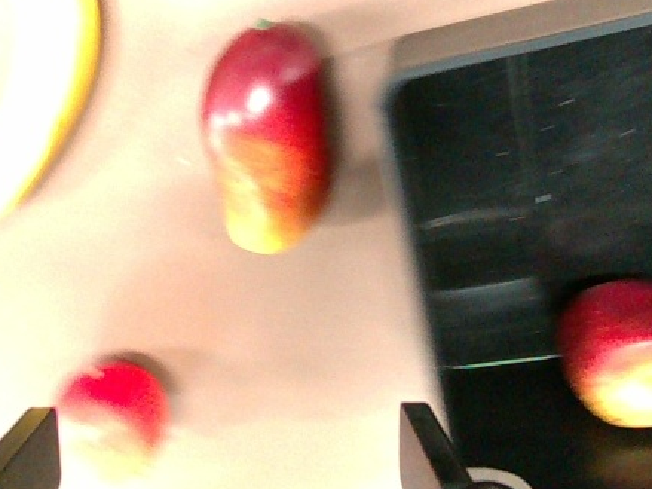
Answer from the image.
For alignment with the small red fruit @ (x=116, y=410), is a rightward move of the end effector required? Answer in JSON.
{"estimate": false}
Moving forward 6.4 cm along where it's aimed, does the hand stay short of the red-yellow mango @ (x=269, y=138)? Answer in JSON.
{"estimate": true}
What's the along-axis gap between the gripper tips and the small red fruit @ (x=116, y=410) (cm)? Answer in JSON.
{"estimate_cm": 19.4}
